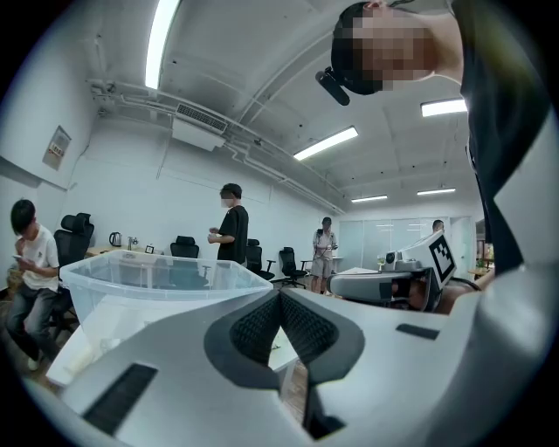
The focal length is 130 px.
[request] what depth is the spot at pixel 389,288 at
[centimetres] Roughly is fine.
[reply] It's about 11 cm away.
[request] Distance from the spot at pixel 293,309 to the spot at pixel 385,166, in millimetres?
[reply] Approximately 4722 mm.
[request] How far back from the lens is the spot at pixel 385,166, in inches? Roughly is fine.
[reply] It's about 122 in away.
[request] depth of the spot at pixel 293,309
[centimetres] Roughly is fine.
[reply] Somewhere near 9 cm.
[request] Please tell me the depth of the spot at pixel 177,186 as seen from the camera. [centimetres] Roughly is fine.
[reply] Around 206 cm.
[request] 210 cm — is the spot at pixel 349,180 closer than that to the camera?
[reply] No
